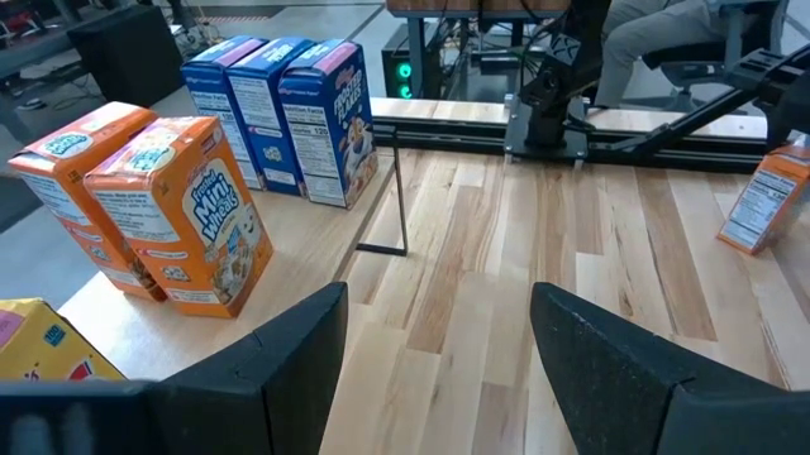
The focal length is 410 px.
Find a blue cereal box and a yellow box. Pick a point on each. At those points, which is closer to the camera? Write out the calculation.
Blue cereal box: at (255, 73), depth ~ 31.0 cm
Yellow box: at (46, 353), depth ~ 15.3 cm
Comparison: 15.3 < 31.0
Answer: yellow box
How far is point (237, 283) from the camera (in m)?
0.285
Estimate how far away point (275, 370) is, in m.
0.062
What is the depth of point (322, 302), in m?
0.091
